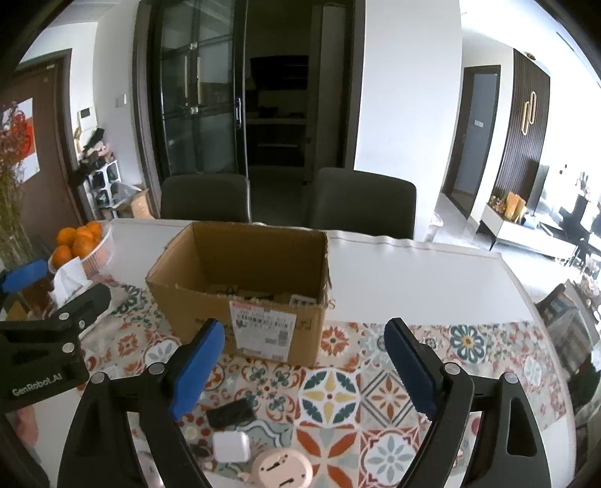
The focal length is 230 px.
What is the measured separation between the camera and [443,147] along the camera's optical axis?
44.04 inches

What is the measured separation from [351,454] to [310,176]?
1.641 metres

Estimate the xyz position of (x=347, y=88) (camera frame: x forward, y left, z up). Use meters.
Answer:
(1.088, -0.257, 1.008)

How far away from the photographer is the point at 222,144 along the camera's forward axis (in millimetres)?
1388

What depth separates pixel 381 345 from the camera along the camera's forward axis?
0.359 metres

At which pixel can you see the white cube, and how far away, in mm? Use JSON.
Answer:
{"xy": [231, 446], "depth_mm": 203}

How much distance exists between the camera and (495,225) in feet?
5.890

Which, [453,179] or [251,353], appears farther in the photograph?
[453,179]

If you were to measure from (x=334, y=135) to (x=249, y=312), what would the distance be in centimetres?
145.1

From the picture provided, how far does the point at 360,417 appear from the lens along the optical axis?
0.861ft

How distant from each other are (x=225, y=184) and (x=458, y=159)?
11.523 ft

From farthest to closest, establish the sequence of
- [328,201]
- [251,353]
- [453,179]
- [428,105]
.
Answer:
[453,179] → [428,105] → [328,201] → [251,353]

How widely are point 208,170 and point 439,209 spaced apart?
2.652 metres

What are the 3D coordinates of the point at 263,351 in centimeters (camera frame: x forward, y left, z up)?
(30.5, 5.6, -13.2)

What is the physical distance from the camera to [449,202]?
2.799 metres

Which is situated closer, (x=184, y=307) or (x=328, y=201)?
(x=184, y=307)

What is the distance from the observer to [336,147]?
1.422 metres

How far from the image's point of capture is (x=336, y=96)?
1204 millimetres

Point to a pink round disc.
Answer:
(281, 470)
